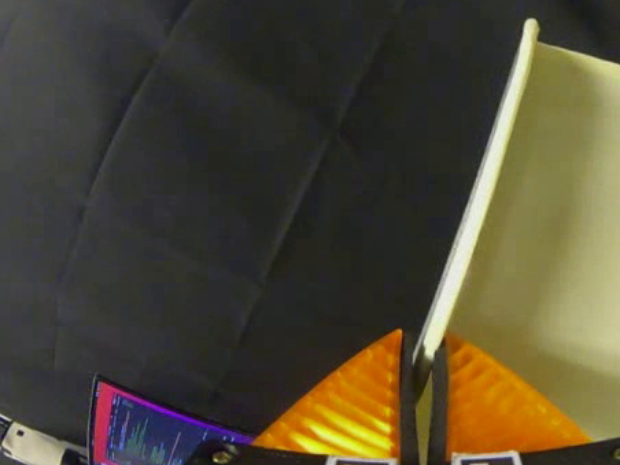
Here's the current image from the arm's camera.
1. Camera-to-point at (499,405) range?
10.0 centimetres
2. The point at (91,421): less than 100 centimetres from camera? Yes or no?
yes
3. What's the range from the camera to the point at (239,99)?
77.9 centimetres
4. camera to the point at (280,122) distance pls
78.6 centimetres
